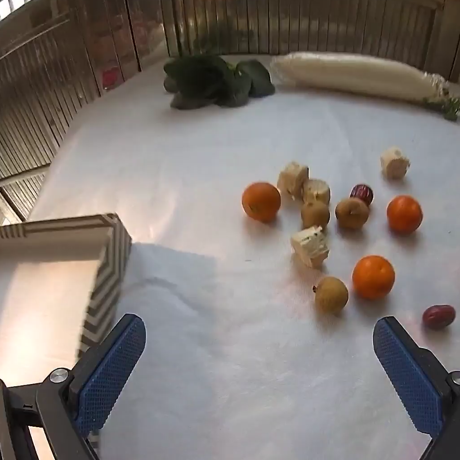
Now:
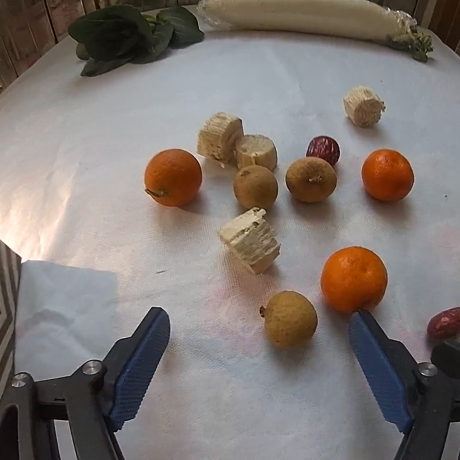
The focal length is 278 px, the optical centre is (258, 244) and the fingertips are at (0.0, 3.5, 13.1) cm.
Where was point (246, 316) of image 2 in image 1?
[302, 293]
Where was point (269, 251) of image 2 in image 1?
[323, 252]
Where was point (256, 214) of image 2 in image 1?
[316, 229]
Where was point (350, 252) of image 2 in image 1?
[372, 258]
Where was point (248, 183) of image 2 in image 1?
[311, 211]
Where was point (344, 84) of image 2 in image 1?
[383, 141]
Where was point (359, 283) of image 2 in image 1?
[375, 276]
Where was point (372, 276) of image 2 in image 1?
[384, 273]
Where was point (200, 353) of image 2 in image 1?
[270, 313]
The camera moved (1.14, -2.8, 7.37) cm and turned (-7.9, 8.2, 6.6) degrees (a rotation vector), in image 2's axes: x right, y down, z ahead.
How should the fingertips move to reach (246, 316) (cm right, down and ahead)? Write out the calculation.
Match in image 1: (302, 293)
Lens distortion: small
With the camera's turn undone = (302, 293) rotated by (7.9, -8.2, -6.6) degrees = (265, 251)
Parallax in y = 251 - 316 = -65 px
Pixels from centre = 251 - 244 = 7 px
Depth = (focal length * move down - pixels from centre * move ahead) / parallax = (278 * (-2.8) - 7 * 7.37) / (-65) = (-778.4 - 51.59) / (-65) = -829.99 / (-65) = 12.8 cm
Right of the camera = (x - centre x) * depth / focal length = (246 - 258) * 12.8 / 278 = -0.6 cm
Down from the camera = (y - centre y) * depth / focal length = (316 - 244) * 12.8 / 278 = 3.3 cm
From the fingertips = (right, down, depth) - fingertips = (-0.6, 3.3, 12.8) - (0.0, 3.5, 13.1) = (-0.6, -0.2, -0.3) cm
Would closing now pinch that exact spot? yes
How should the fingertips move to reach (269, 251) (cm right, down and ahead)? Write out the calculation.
Match in image 1: (323, 252)
Lens distortion: small
With the camera's turn undone = (323, 252) rotated by (7.9, -8.2, -6.6) degrees = (281, 209)
Parallax in y = 209 - 251 = -42 px
Pixels from centre = 209 - 244 = -35 px
Depth = (focal length * move down - pixels from centre * move ahead) / parallax = (278 * (-2.8) - (-35) * 7.37) / (-42) = (-778.4 - (-257.95)) / (-42) = -520.45 / (-42) = 12.4 cm
Right of the camera = (x - centre x) * depth / focal length = (269 - 258) * 12.4 / 278 = 0.5 cm
Down from the camera = (y - centre y) * depth / focal length = (251 - 244) * 12.4 / 278 = 0.3 cm
From the fingertips = (right, down, depth) - fingertips = (0.5, 0.3, 12.4) - (0.0, 3.5, 13.1) = (0.5, -3.2, -0.7) cm
Would closing now pinch that exact spot? no
